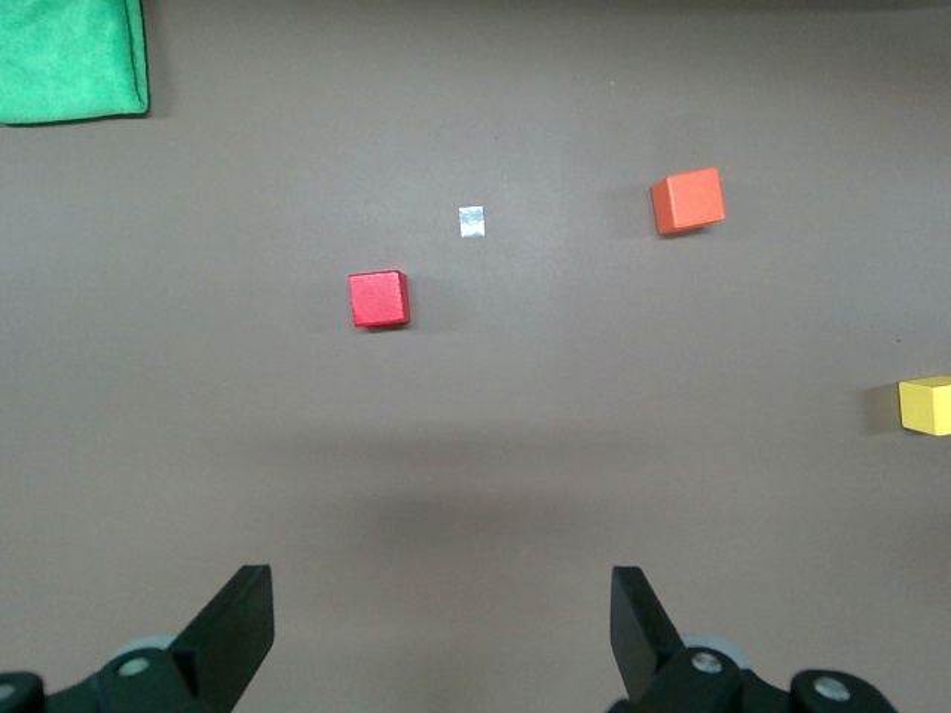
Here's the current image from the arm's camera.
Could you tell me whether the deep red cube at pixel x=379, y=297 would fit into a gap 10 cm wide? Answer in JSON. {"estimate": true}
Distance between the green cloth at pixel x=73, y=61 and the yellow cube at pixel x=924, y=406 please
In centimetres, please. Answer in JSON. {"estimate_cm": 89.9}
